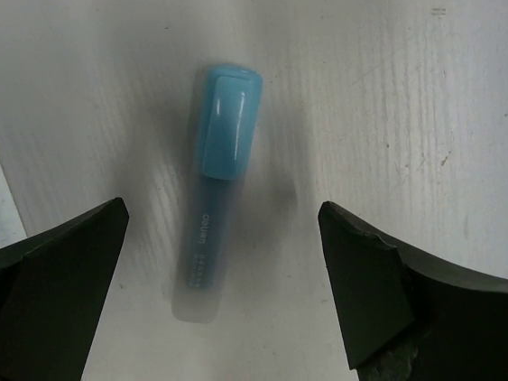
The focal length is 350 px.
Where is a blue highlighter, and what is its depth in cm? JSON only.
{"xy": [233, 87], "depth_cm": 13.9}
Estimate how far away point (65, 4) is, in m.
0.14
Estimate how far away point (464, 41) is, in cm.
15.2
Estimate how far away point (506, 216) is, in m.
0.17
